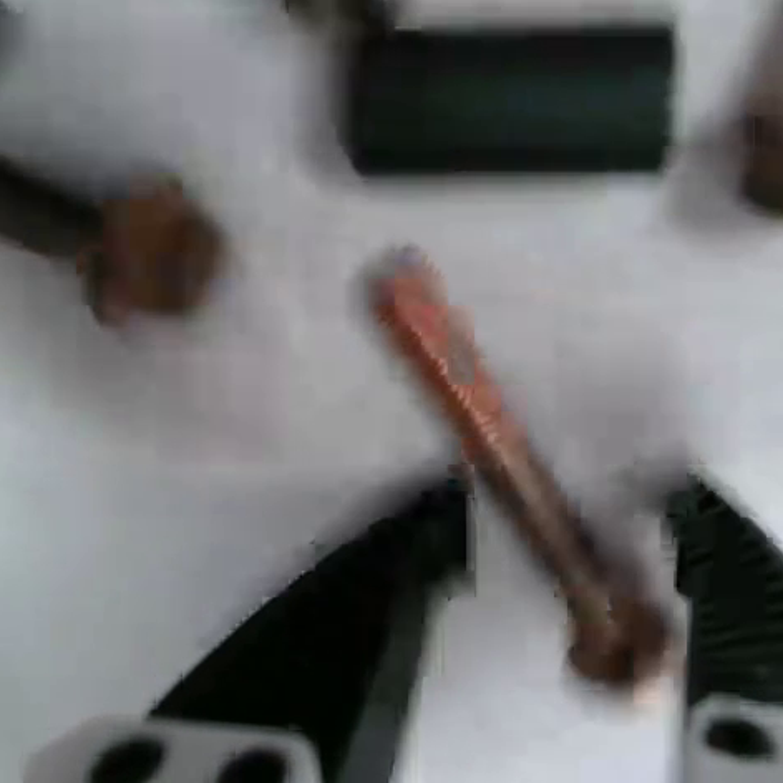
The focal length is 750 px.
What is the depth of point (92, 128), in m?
0.101
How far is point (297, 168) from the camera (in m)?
0.101
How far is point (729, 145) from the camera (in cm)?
9.5
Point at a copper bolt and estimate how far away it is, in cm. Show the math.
Location: (498, 443)
Edge pixels: (393, 253), (642, 680)
Apparent span = sqrt((642 - 393)^2 + (680 - 253)^2) = 494 px
Real span: about 8.1 cm
Distance = focal length * real span / apparent span = 750 * 8.1 / 494 = 12.3 cm
